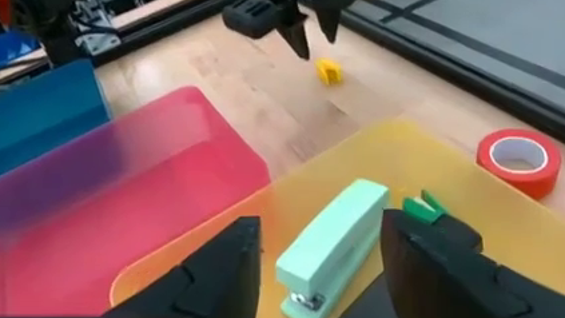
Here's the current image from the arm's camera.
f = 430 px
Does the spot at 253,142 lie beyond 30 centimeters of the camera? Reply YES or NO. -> YES
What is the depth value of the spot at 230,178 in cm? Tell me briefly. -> Depth: 43.1 centimeters.
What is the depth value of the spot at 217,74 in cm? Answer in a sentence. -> It's 59.3 centimeters away.
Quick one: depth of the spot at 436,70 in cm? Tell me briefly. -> 48.0 centimeters.
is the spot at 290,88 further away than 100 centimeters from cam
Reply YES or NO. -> NO
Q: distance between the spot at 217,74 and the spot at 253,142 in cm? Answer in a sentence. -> That's roughly 16.9 centimeters.
